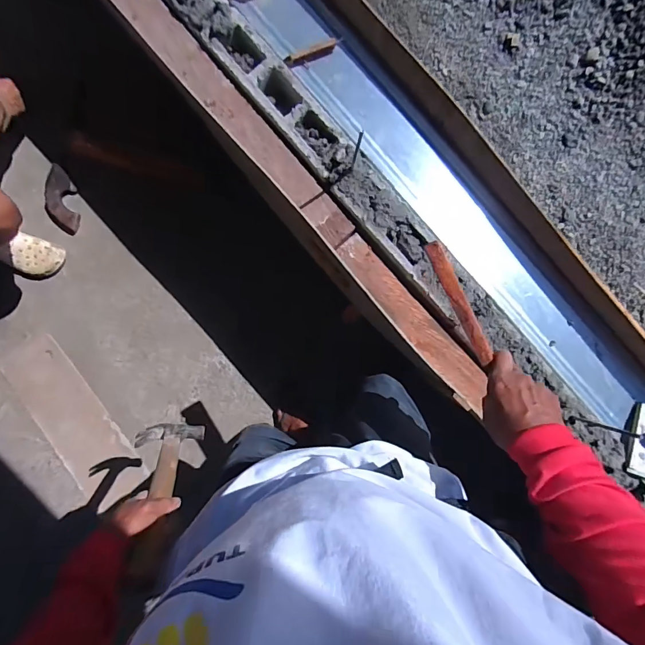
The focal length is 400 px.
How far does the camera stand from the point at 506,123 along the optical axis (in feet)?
3.658

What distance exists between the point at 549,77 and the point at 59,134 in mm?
1364

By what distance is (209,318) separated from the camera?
1229 mm

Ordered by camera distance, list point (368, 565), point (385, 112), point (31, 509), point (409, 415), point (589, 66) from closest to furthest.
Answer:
point (368, 565) → point (409, 415) → point (385, 112) → point (589, 66) → point (31, 509)

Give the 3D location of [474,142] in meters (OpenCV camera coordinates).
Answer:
(0.313, -0.371, 0.822)

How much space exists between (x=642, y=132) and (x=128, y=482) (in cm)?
175.9

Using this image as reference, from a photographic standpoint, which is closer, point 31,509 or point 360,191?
point 360,191

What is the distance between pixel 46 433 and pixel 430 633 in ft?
4.392

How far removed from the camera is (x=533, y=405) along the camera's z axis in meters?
0.434

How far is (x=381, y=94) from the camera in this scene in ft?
2.688

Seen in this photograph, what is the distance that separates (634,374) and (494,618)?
2.857 feet

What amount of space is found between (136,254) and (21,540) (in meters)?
1.407

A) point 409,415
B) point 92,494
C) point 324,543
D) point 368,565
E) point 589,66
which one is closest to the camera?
point 368,565

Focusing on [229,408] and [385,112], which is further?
[229,408]

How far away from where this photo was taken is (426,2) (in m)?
1.051

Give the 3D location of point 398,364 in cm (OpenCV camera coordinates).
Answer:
(20.8, 11.4, 108.9)

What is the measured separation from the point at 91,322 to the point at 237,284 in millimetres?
432

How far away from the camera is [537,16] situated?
1074 millimetres

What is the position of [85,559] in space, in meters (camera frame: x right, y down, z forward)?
(-0.254, 0.253, 0.425)

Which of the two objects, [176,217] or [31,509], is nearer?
[176,217]

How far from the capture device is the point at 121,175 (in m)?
1.105

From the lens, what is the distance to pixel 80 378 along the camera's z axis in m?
1.168

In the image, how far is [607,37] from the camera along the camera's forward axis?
3.506 feet
